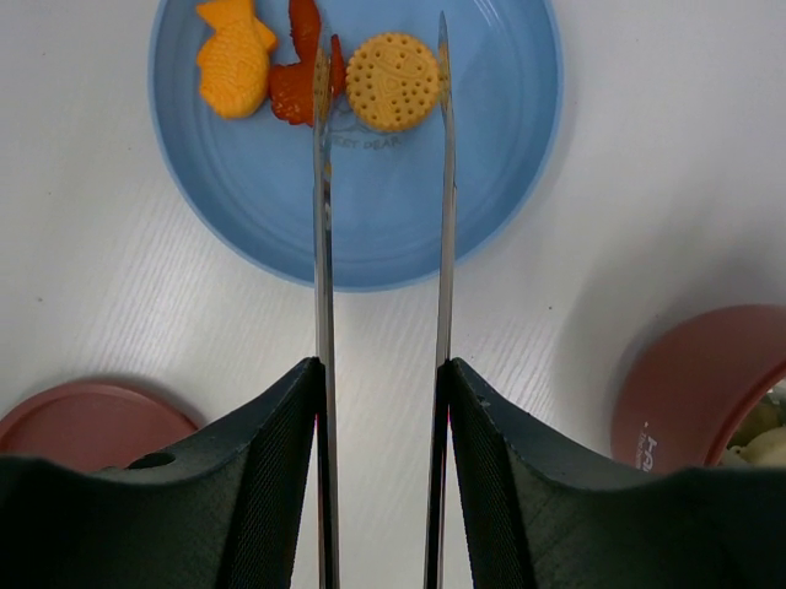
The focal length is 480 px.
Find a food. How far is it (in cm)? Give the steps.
Position in the image: (394, 70)
Opposite edges: (393, 33), (393, 130)
Size in pixels = 130 - 33 = 97 px
Real size ~ 4.7 cm
Distance = focal length * real size / size in pixels = 480 * 4.7 / 97 = 23.3 cm
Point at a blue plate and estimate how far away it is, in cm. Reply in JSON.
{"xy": [243, 172], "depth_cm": 25.4}
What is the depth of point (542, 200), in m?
0.26
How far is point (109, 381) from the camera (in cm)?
26.9
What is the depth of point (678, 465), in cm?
19.4
